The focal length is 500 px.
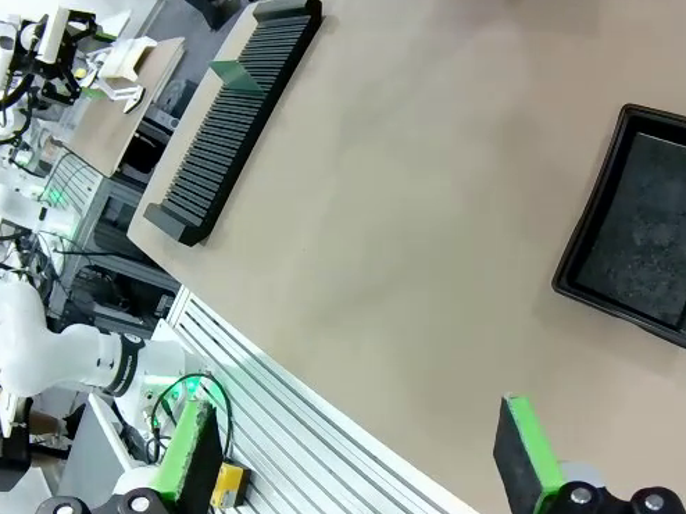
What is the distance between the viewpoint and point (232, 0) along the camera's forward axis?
3202mm

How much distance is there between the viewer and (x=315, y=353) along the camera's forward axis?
0.582 m

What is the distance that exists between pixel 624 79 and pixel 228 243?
59.4 centimetres

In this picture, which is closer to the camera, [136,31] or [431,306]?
[431,306]

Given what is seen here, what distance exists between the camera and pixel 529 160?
482 mm

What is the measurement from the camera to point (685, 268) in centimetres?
34.3

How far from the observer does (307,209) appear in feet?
2.211

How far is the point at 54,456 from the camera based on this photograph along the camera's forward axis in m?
2.520

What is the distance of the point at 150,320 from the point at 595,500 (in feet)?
8.479

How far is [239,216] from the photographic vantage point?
770 mm

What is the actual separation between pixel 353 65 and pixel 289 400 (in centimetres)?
53.6

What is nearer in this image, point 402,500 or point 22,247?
point 402,500

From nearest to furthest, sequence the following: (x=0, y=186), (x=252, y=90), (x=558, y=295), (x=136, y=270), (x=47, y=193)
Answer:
(x=558, y=295) < (x=252, y=90) < (x=0, y=186) < (x=136, y=270) < (x=47, y=193)

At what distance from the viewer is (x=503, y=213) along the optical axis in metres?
0.483

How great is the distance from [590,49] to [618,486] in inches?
17.15

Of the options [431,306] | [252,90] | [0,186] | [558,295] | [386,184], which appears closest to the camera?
[558,295]

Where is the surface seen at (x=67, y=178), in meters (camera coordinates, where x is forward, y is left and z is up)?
(2.161, 1.332, 0.385)

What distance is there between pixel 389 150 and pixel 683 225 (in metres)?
0.360

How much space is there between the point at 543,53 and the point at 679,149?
0.204 m

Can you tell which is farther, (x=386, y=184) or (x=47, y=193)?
(x=47, y=193)

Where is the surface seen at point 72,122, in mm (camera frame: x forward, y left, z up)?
(2467, 1510, 757)

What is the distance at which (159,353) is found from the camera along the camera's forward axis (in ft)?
3.118

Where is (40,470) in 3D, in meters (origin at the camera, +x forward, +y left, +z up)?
(3.020, 2.247, -1.571)
